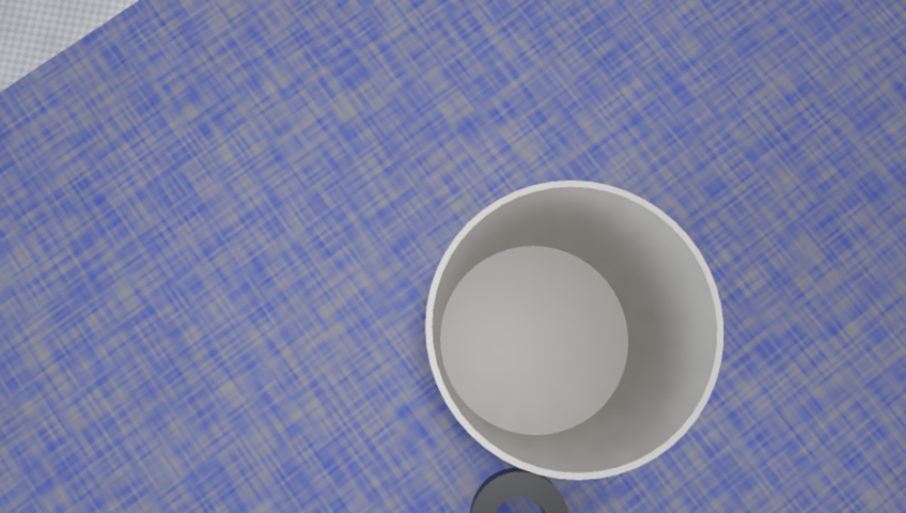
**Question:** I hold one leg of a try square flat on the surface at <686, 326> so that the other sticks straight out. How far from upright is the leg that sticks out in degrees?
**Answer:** 90

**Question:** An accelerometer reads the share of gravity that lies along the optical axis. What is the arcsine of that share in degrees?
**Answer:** 82

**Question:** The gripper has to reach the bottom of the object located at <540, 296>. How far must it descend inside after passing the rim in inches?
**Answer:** 6.2

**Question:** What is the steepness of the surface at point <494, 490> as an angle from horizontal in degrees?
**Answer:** 1

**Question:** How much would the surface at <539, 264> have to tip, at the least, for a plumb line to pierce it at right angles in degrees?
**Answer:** 0

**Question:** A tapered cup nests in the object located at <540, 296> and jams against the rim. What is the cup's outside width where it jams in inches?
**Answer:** 4.8

